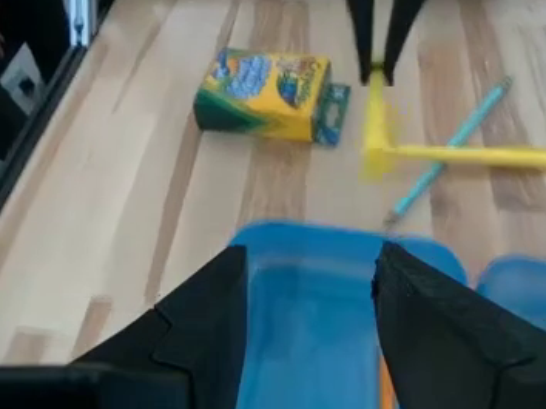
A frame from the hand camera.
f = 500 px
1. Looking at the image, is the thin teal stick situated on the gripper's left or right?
Right!
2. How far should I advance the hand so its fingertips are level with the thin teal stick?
That'd be 12.3 in.
